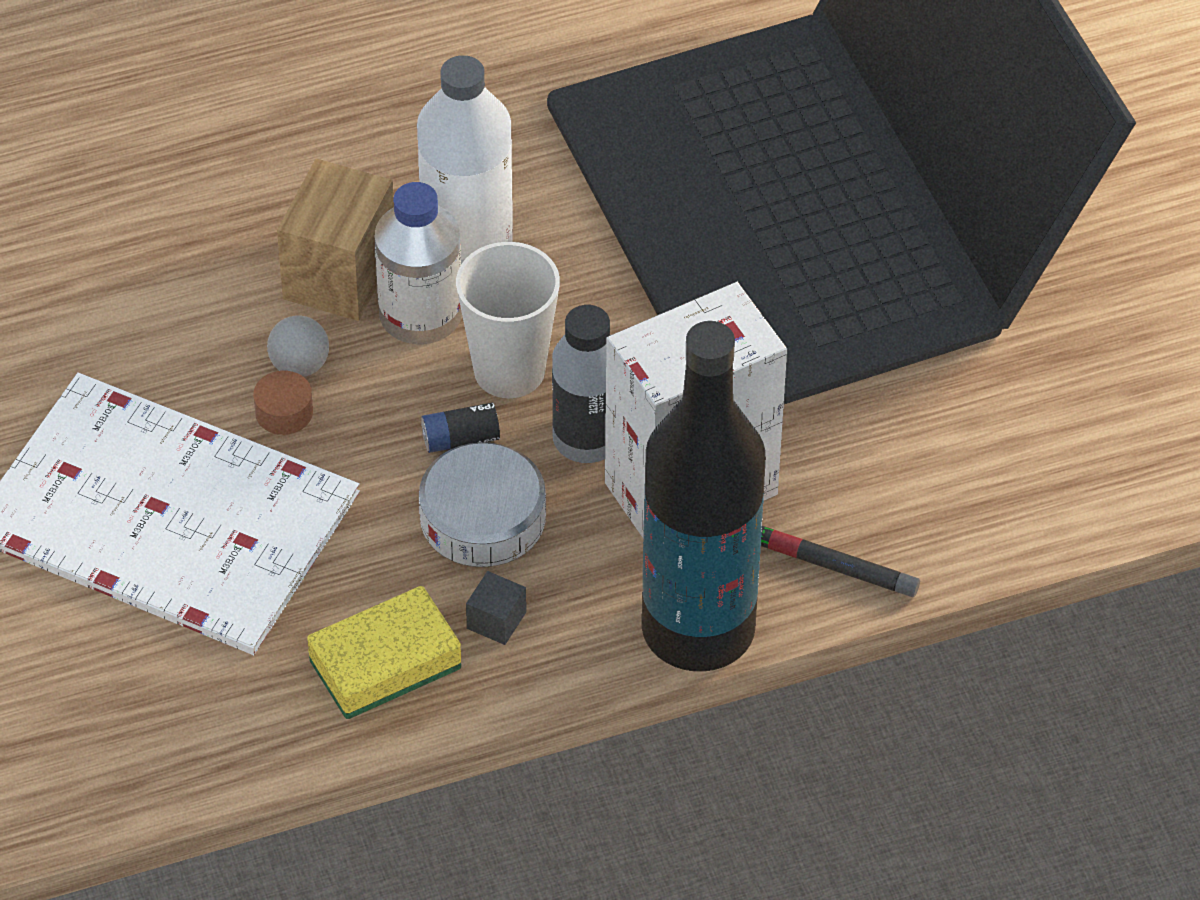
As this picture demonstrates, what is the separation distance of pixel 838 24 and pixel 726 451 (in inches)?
22.93

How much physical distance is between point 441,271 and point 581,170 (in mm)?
194

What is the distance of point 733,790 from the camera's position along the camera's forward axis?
364.2cm

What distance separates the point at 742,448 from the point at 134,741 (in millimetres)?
452

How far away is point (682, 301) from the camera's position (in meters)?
2.97

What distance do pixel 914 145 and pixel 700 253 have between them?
0.18 metres

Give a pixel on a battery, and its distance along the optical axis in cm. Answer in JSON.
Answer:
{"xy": [460, 427], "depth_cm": 289.0}

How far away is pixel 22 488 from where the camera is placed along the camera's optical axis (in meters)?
2.87

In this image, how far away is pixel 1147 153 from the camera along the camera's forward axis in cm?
307.6

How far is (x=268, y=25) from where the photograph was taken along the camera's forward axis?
3148 millimetres

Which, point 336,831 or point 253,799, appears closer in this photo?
point 253,799

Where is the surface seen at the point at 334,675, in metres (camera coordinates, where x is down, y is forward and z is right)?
(0.147, 2.758, -0.173)

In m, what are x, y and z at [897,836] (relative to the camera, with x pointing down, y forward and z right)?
(0.329, 3.615, 0.254)

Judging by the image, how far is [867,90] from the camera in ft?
10.13

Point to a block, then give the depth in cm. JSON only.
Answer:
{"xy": [333, 239], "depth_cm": 292.3}

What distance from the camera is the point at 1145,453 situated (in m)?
2.91

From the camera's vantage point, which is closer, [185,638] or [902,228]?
[185,638]

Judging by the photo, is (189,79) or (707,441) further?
(189,79)

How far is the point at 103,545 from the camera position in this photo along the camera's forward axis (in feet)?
9.33
